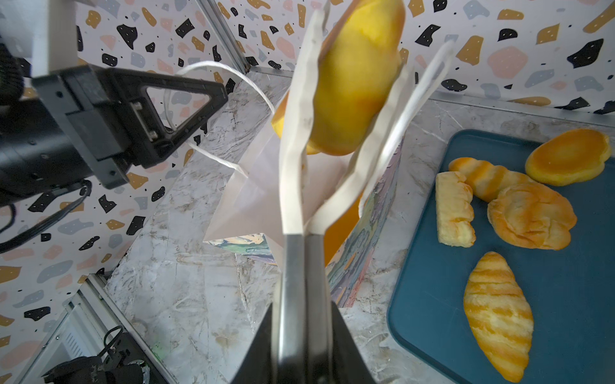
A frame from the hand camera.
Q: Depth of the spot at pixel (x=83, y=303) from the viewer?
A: approx. 0.538 metres
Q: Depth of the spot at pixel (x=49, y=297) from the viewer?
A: approx. 0.517 metres
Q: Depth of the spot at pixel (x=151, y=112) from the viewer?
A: approx. 0.167 metres
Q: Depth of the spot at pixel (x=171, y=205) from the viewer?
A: approx. 0.582 metres
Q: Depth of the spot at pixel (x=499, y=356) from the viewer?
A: approx. 0.266 metres
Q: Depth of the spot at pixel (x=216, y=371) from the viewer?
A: approx. 0.387 metres
